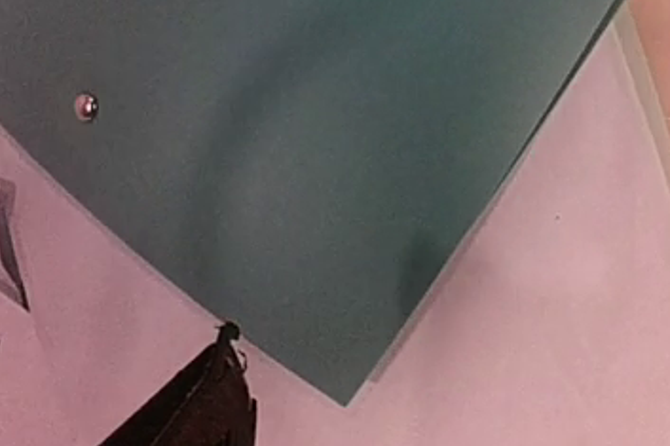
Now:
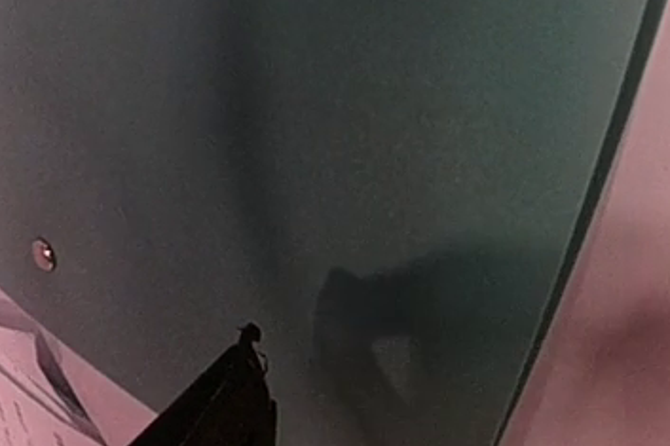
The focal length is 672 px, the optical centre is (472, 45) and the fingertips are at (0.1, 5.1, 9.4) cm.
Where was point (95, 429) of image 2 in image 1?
[17, 287]
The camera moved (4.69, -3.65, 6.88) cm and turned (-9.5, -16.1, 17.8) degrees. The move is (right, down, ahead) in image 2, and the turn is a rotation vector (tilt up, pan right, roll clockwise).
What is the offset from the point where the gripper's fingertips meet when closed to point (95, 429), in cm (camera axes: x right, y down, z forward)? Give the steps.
In image 1: (17, 287)
Lens distortion: significant, but it mostly cancels in the depth
With the camera's turn undone = (17, 287) rotated by (9.5, 16.1, -17.8) degrees = (328, 227)
Disparity in x = 328 - 95 = 233 px
Pixels from centre = 328 - 472 = -144 px
Depth = (focal length * move right - pixels from centre * move ahead) / disparity = (672 * 4.69 - (-144) * 6.88) / 233 = (3151.68 - (-990.72)) / 233 = 4142.4 / 233 = 17.8 cm
Right of the camera ≈ -12.9 cm
Down from the camera ≈ 13.2 cm
Offset = (right, down, depth) - fingertips = (-12.9, 13.2, 17.8) - (0.1, 5.1, 9.4) = (-13.0, 8.1, 8.4) cm
Between the fingers? no
